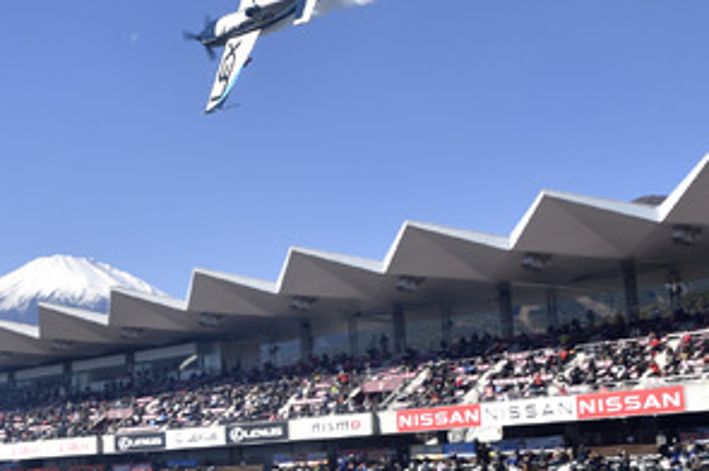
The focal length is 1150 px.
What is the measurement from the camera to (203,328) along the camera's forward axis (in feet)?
203

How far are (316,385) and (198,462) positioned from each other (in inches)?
321

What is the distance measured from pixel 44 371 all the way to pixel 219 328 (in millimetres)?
18680

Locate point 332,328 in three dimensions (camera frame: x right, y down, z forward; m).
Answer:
(-1.10, 4.79, 59.72)

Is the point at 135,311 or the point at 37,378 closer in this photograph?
the point at 135,311

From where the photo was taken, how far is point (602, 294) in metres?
51.6

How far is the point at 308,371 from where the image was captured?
192 ft

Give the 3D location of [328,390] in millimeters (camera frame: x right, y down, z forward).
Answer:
(-1224, 7290, 54367)

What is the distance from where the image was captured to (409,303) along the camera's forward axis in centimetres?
5487

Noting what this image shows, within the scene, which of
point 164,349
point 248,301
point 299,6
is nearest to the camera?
point 299,6

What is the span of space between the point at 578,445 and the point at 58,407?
36.3 meters

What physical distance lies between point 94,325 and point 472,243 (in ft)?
90.0

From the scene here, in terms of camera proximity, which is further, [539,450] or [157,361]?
[157,361]

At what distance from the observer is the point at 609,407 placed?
134 ft

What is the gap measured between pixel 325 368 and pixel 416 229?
14.3 meters

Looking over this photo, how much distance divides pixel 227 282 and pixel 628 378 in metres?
20.3

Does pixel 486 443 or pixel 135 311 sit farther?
pixel 135 311

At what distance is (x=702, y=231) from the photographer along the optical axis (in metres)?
41.9

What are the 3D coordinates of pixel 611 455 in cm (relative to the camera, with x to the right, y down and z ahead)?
(962, 823, 4279)

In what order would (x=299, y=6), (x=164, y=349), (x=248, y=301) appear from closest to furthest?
(x=299, y=6) < (x=248, y=301) < (x=164, y=349)

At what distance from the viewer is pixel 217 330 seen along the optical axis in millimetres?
62648

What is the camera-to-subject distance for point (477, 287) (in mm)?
51475

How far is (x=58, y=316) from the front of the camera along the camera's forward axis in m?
64.7
